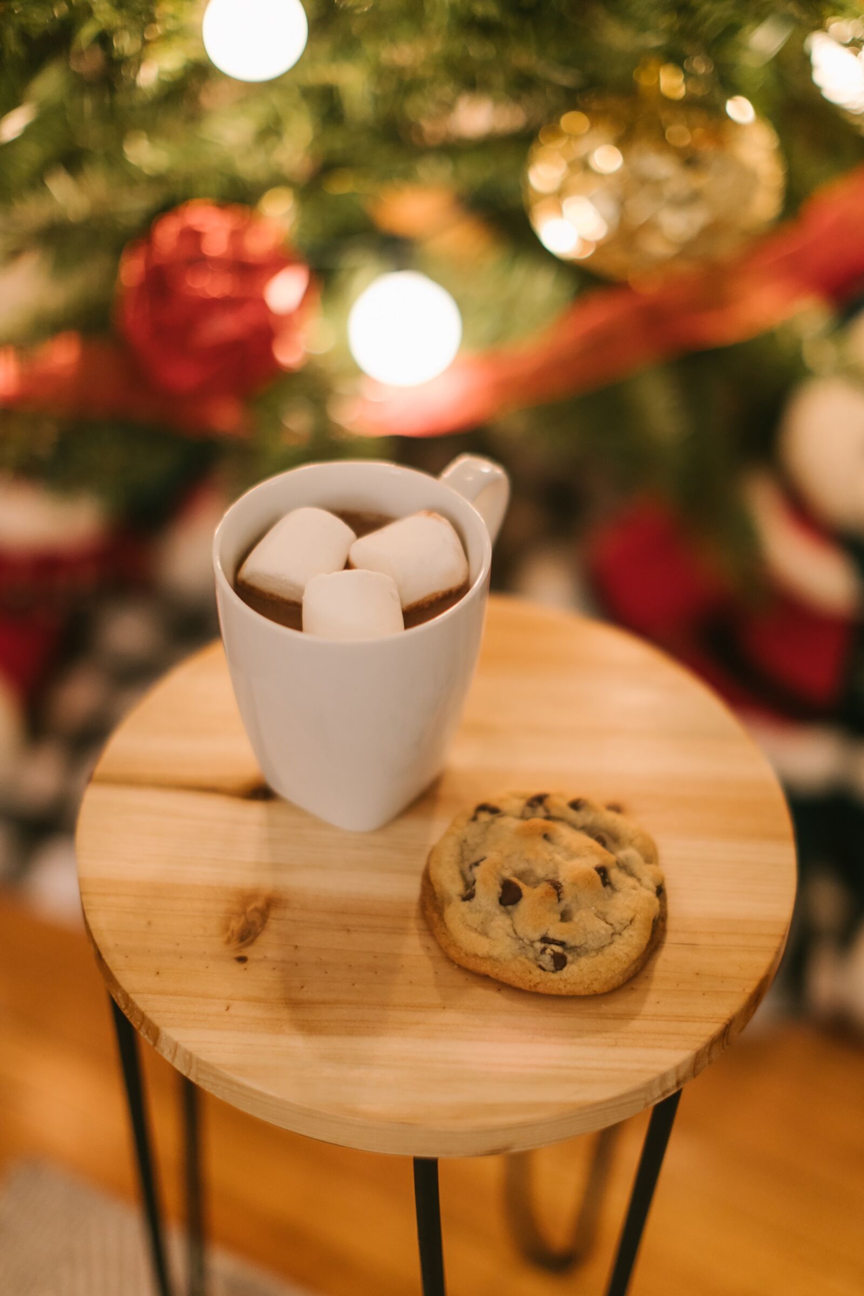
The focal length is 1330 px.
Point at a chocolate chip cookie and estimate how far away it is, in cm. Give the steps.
Pixel: (546, 893)
Edges: (424, 875), (665, 911)
Size in the image = sqrt((665 - 424)**2 + (911 - 875)**2) = 244 px
Physical size ~ 7.5 cm
Distance from the camera = focal length * physical size / size in the image = 1330 * 7.5 / 244 = 40.9 cm
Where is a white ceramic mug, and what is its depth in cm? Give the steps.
Pixel: (368, 686)
Edges: (324, 818), (394, 465)
Size in the image = sqrt((394 - 324)**2 + (818 - 465)**2) = 360 px
Physical size ~ 11.2 cm
Distance from the camera = focal length * physical size / size in the image = 1330 * 11.2 / 360 = 41.4 cm
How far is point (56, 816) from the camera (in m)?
0.803
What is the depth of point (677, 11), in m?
0.461
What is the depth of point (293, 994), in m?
0.392
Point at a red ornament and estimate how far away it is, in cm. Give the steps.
Pixel: (214, 302)
Edges: (167, 214), (261, 385)
Size in the image = sqrt((261 - 167)**2 + (385 - 214)**2) = 195 px
Physical size ~ 8.8 cm
Distance from the camera = focal length * physical size / size in the image = 1330 * 8.8 / 195 = 60.0 cm
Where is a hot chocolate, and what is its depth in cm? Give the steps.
Pixel: (294, 608)
Edges: (235, 587), (468, 582)
Size in the image = sqrt((468 - 235)**2 + (587 - 582)**2) = 233 px
Physical size ~ 7.3 cm
Distance from the camera = focal length * physical size / size in the image = 1330 * 7.3 / 233 = 41.7 cm
